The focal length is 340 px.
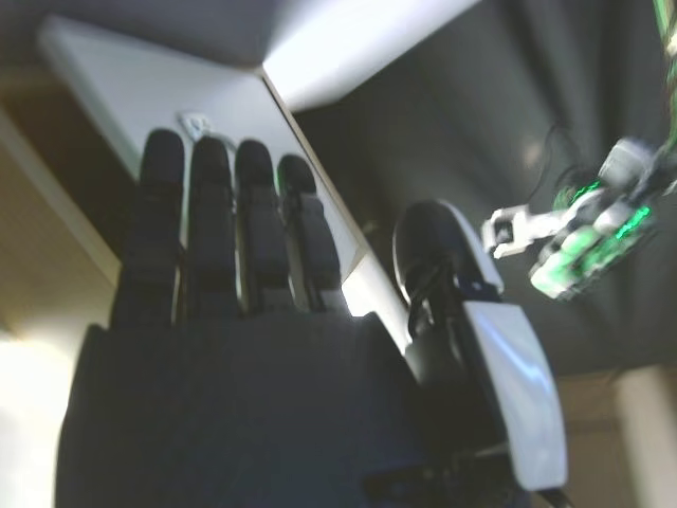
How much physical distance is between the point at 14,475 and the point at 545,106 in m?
1.071

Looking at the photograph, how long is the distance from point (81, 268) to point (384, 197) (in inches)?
33.48

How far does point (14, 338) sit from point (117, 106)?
26.6 centimetres

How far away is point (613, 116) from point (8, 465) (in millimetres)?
1150

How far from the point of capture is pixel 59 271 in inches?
8.48

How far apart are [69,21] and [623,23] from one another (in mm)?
976

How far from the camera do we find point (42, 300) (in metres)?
0.243

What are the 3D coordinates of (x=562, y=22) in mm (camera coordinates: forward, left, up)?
(688, -480, 541)

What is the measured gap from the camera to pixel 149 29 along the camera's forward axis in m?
0.218

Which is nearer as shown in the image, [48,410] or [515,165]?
[48,410]

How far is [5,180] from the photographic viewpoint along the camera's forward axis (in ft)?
0.615

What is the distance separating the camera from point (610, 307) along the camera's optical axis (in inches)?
36.34

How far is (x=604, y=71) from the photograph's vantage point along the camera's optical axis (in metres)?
0.709

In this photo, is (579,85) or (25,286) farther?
(579,85)

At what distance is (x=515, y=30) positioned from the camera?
71.5cm

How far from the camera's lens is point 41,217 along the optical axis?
19.3 centimetres

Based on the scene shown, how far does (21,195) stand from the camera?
18.9cm

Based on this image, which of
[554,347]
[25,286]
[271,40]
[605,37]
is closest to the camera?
[25,286]

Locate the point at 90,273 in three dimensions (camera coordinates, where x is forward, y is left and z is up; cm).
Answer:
(20.7, 15.8, 0.0)

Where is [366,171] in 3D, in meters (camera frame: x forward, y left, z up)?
(0.958, -0.074, 0.287)

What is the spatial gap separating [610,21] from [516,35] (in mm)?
189

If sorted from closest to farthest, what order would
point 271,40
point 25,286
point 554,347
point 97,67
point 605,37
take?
point 97,67 → point 25,286 → point 271,40 → point 605,37 → point 554,347

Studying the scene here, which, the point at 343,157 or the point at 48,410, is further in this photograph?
the point at 343,157
